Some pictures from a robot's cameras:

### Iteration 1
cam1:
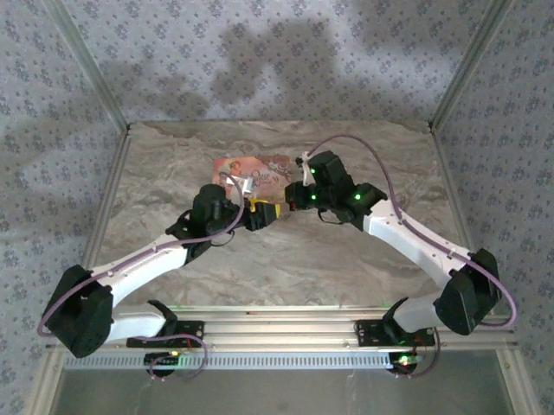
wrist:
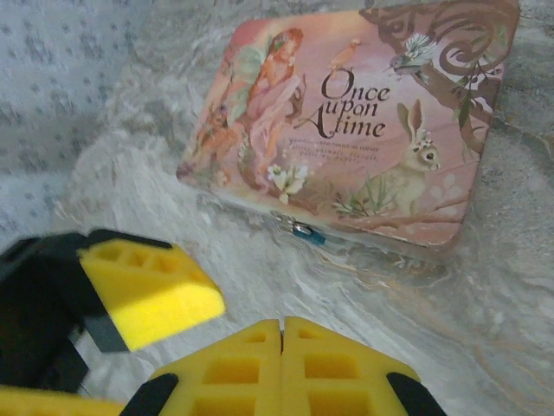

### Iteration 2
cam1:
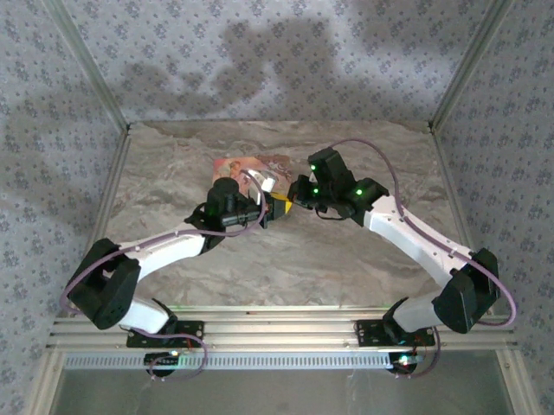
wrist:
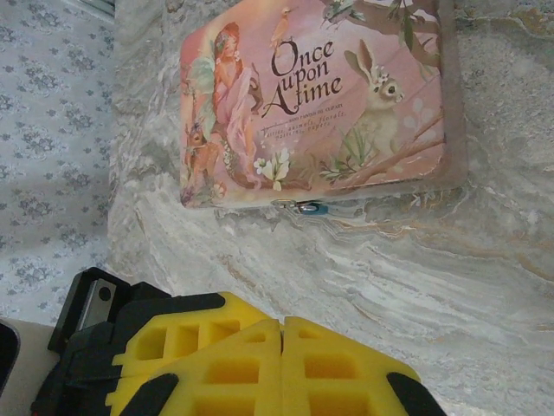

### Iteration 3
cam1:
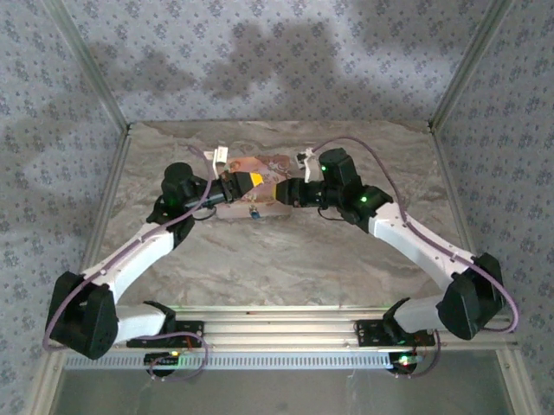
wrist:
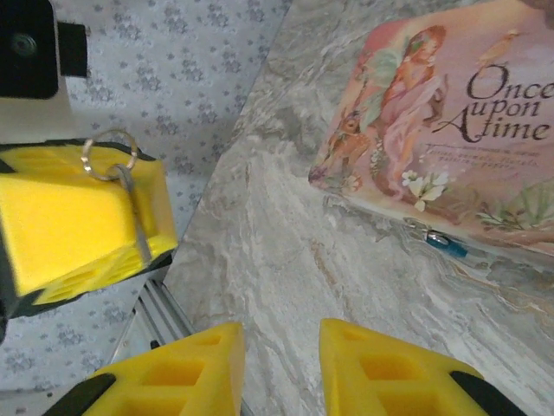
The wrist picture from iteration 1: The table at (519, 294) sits 0.242 m from the camera.
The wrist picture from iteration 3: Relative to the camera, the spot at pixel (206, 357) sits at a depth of 0.070 m.
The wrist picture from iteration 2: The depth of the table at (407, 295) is 0.280 m.
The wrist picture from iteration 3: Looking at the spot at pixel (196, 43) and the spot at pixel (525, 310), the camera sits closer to the spot at pixel (525, 310).
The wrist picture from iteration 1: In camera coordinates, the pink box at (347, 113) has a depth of 0.254 m.
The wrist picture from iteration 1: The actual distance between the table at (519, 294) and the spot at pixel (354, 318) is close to 0.124 m.
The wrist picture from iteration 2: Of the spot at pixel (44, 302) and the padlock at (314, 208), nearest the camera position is the padlock at (314, 208).
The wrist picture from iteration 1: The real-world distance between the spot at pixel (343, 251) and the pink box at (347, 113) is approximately 0.126 m.
